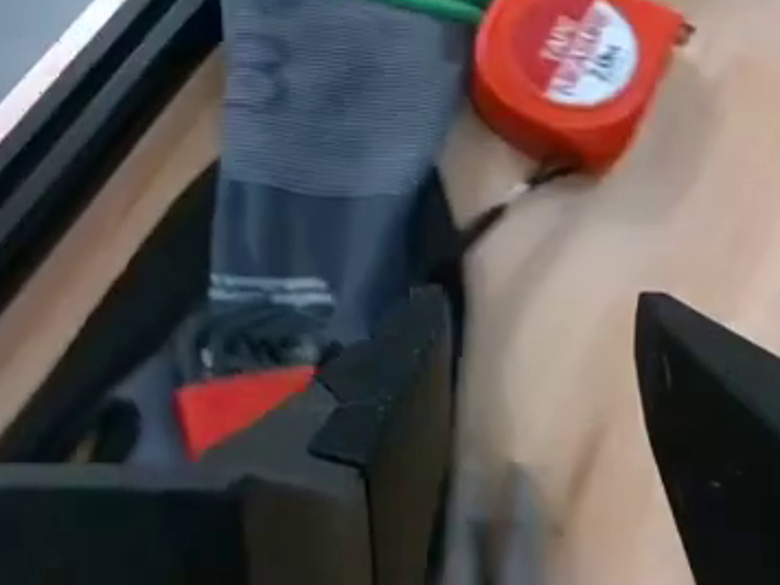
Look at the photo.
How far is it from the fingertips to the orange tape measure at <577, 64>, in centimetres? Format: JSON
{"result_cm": 12.3}

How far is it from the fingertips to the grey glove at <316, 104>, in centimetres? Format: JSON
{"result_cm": 12.2}

